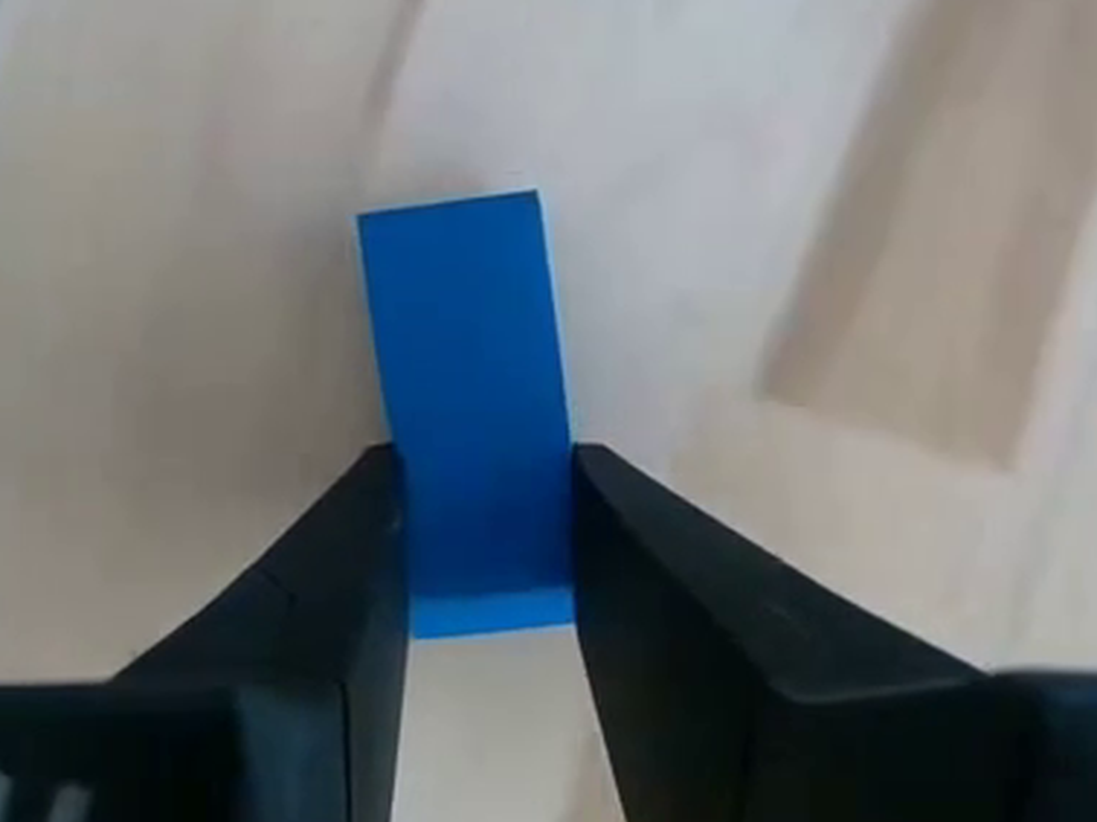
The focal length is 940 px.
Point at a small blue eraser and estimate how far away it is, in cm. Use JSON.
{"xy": [462, 370], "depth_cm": 9.5}
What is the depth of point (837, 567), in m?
0.104
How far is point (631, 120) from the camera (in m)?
0.104
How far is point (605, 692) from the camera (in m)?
0.091
